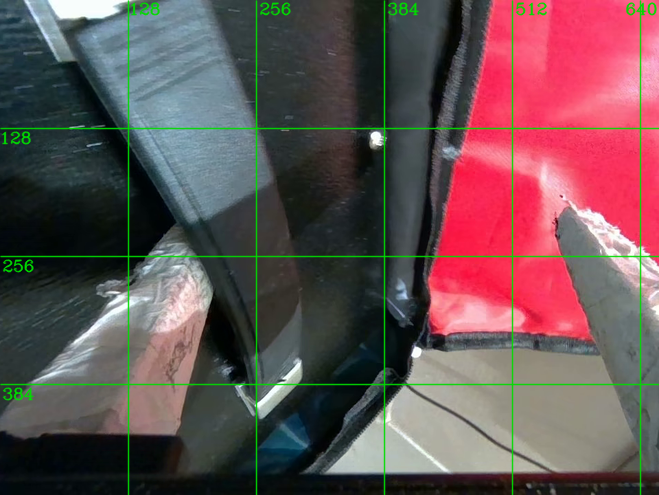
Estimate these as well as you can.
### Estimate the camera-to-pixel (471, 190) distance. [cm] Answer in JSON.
{"estimate_cm": 21.4}

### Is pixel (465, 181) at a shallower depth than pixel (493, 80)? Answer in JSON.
{"estimate": false}

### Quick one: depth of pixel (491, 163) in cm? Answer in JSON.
{"estimate_cm": 20.3}

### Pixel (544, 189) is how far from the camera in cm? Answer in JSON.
{"estimate_cm": 20.5}

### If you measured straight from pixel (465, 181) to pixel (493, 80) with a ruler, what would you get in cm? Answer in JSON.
{"estimate_cm": 4.9}

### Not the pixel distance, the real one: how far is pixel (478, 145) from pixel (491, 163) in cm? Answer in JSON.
{"estimate_cm": 1.2}

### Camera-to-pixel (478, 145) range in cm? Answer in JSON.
{"estimate_cm": 20.0}

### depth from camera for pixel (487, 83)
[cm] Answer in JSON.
{"estimate_cm": 18.2}

